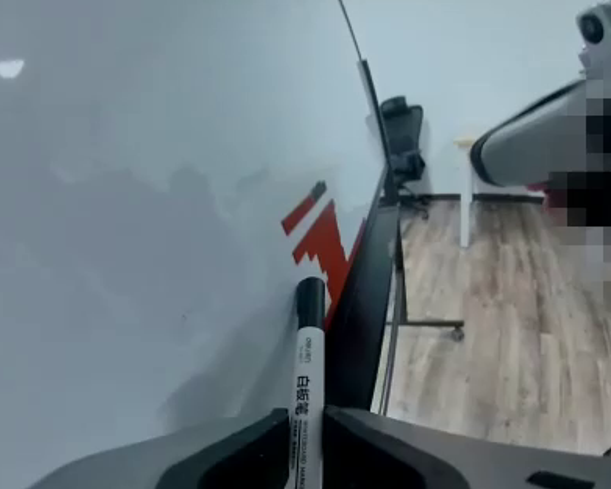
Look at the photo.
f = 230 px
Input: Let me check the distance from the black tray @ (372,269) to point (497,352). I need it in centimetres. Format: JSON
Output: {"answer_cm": 113.5}
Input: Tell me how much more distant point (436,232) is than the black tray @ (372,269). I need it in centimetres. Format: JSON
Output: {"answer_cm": 160.2}
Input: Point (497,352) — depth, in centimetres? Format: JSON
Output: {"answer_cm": 87.4}
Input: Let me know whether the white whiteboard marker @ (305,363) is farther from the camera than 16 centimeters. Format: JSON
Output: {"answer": false}
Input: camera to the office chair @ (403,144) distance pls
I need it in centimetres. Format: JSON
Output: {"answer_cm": 200.3}
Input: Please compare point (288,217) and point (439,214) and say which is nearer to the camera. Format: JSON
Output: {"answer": "point (288,217)"}
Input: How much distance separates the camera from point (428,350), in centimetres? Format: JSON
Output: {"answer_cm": 101.1}
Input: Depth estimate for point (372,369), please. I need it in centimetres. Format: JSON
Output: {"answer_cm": 16.0}
